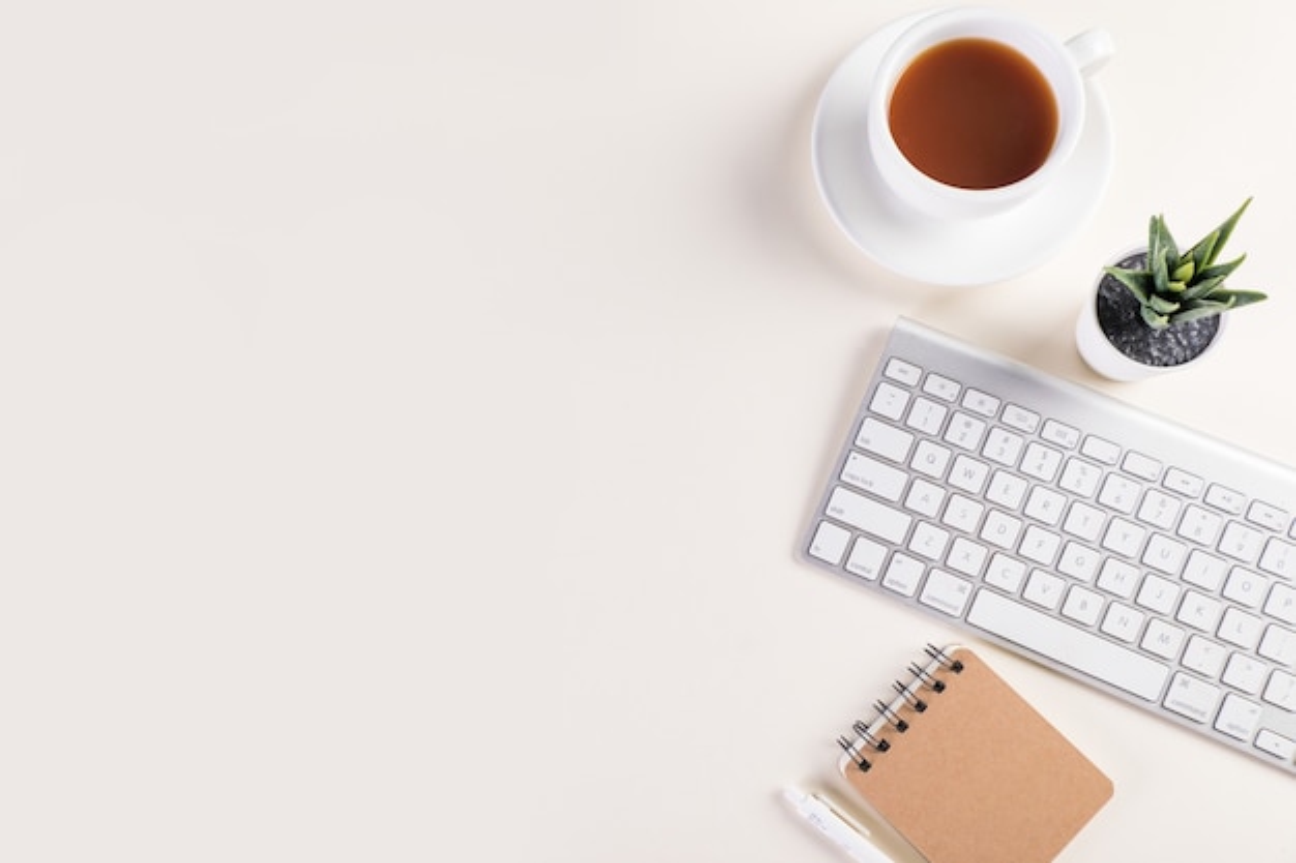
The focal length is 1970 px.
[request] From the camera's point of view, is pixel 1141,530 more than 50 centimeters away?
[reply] Yes.
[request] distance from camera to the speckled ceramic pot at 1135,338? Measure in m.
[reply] Depth: 0.859 meters.
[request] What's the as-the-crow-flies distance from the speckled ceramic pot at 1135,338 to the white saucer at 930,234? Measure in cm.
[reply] Roughly 10.0 centimeters.
